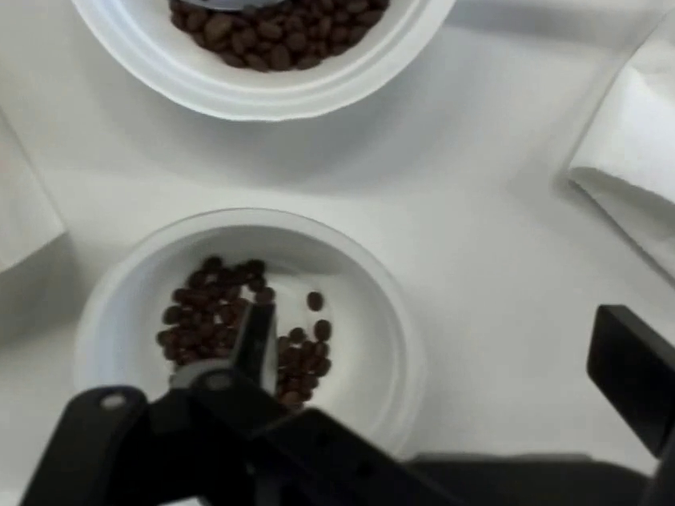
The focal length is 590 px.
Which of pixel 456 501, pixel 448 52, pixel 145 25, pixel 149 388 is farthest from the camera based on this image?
pixel 149 388

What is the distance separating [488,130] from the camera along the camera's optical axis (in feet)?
0.942

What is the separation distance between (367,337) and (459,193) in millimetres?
86

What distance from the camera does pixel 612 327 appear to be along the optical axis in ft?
0.495

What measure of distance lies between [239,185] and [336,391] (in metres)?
0.122

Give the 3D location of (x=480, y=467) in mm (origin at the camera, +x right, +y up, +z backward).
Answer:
(23, -35, -95)

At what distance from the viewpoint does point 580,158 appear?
29.0cm

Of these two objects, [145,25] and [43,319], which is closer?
[145,25]

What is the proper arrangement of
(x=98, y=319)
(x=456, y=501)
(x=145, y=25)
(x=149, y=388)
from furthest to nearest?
(x=149, y=388) → (x=98, y=319) → (x=145, y=25) → (x=456, y=501)

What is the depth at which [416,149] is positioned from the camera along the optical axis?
288 millimetres

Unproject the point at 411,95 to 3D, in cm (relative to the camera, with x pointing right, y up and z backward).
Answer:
(3.5, 7.5, -28.0)

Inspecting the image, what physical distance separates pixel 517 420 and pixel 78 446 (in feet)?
0.948

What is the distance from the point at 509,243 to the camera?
30.4 cm

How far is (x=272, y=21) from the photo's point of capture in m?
0.243

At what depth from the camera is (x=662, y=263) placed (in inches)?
12.16

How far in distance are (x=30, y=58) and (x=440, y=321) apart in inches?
9.37

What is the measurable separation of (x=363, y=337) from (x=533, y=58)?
0.519ft

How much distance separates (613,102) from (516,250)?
0.083m

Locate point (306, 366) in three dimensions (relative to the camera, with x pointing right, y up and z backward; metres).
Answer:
(-0.017, -0.061, -0.313)

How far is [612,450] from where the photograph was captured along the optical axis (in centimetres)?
34.4

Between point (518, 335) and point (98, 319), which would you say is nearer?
point (98, 319)

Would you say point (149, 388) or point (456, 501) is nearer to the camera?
point (456, 501)

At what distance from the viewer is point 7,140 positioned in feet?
0.875
